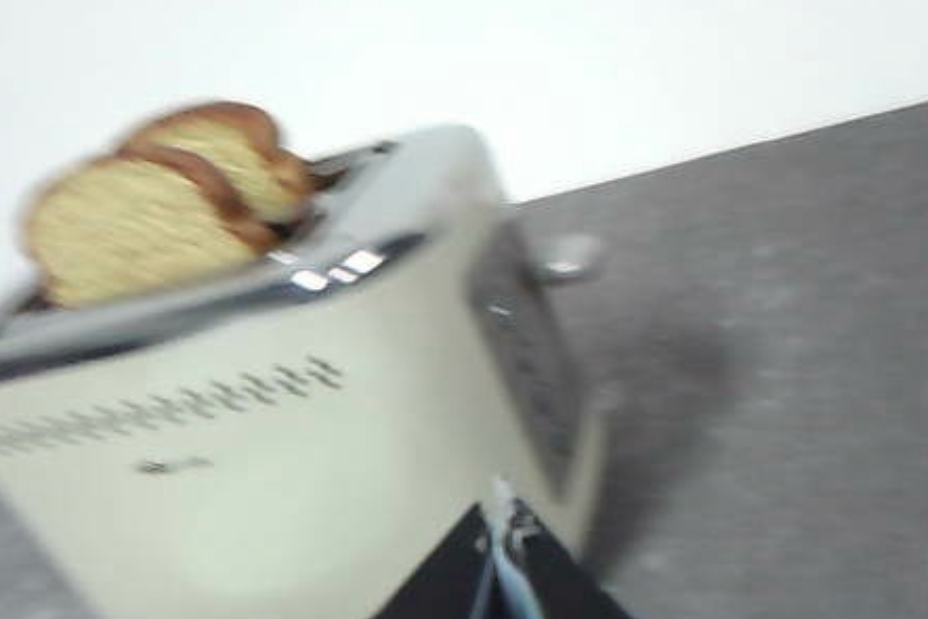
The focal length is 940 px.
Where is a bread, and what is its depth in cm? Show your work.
Pixel: (127, 231)
Edge pixels: (29, 250), (237, 194)
Size in pixels = √((237 - 29)² + (250 - 194)²) = 215 px
Physical size ≈ 8.9 cm
Depth = focal length × physical size / size in pixels = 940 × 8.9 / 215 = 38.9 cm
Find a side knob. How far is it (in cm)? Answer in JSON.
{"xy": [565, 257], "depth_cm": 39.2}
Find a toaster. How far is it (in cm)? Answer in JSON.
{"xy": [276, 475], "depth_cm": 35.2}
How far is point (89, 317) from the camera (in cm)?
35.5
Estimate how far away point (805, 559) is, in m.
0.370
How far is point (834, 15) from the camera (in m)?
0.677
